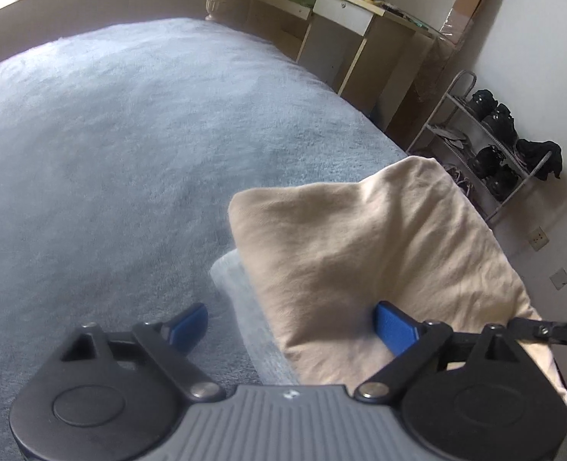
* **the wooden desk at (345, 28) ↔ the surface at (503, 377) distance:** 116.3 cm
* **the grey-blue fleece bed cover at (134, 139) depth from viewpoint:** 25.2 cm
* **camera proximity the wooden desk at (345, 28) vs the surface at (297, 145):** the surface at (297, 145)
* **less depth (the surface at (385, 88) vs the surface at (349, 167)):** the surface at (349, 167)
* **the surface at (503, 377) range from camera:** 4.8 cm
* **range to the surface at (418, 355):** 6.8 cm
